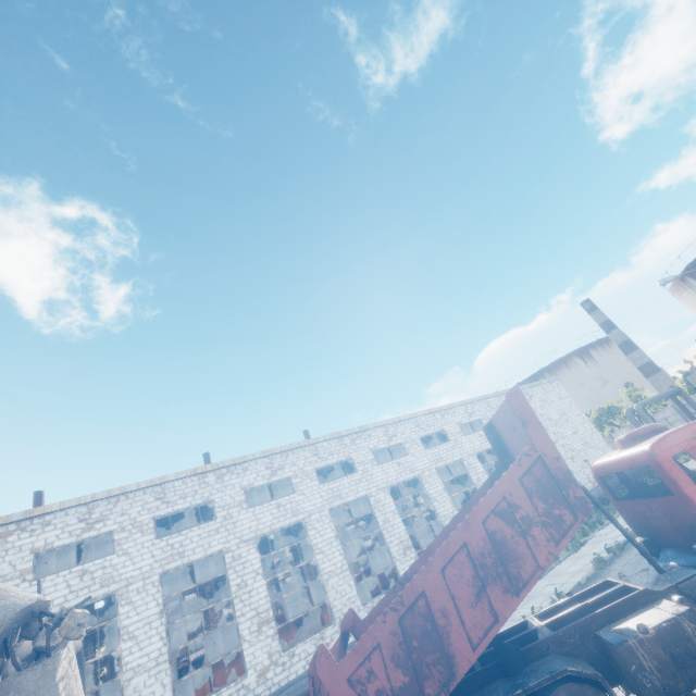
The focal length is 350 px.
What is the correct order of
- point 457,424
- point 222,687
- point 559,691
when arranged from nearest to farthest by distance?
point 559,691 < point 222,687 < point 457,424

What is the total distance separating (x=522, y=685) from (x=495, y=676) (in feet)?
2.23

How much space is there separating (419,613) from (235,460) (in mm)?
16308

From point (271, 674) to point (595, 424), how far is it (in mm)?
58163

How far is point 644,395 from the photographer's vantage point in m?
48.4

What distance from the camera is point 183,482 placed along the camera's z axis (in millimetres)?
18859

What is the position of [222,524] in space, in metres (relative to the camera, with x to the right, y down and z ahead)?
(-6.63, 9.32, 18.36)

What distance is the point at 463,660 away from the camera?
5785 millimetres

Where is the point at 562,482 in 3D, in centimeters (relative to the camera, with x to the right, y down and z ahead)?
(411, 257, 666)

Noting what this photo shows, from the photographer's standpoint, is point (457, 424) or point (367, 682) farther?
point (457, 424)

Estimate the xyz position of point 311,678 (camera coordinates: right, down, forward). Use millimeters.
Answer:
(-635, 5750, 6062)

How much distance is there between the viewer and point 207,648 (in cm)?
2859

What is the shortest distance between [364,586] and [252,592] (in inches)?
732

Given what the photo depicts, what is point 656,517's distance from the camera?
740 centimetres

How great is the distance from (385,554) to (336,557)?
22234mm

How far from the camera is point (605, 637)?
19.3 ft

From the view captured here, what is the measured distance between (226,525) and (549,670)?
54.0 ft

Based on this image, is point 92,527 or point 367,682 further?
point 92,527

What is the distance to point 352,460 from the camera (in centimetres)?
2364

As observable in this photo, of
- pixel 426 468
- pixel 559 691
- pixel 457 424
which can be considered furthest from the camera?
pixel 457 424

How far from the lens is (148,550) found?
1655 cm

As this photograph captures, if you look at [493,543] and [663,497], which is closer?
[493,543]

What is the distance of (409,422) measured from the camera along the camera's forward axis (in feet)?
90.0
